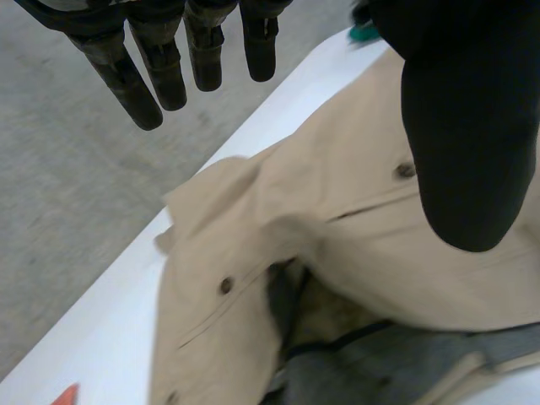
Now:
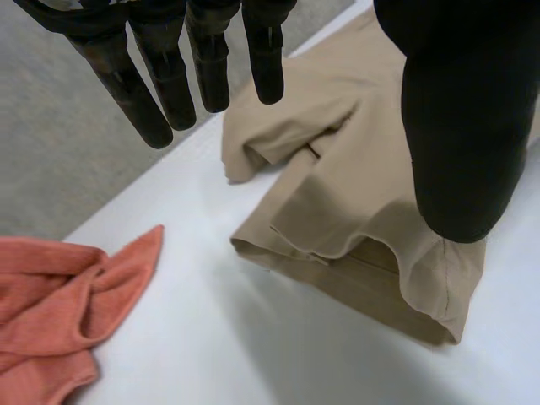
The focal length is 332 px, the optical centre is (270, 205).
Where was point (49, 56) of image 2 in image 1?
out of view
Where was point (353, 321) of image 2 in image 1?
out of view
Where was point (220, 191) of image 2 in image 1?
[138, 330]
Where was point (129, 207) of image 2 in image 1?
[46, 360]
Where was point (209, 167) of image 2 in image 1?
[130, 299]
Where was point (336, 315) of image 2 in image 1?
out of view
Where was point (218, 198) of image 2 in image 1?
[135, 340]
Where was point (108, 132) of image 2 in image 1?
[19, 277]
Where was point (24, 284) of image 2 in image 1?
out of view
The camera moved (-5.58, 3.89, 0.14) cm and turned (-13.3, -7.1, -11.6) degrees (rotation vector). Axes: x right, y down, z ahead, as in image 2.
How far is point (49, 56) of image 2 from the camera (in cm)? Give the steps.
Same point in image 1: out of view, so can't triangulate
Estimated depth ≈ 51.5 cm
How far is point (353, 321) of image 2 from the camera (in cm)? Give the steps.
Same point in image 1: out of view, so can't triangulate
Estimated depth ≈ 19.6 cm
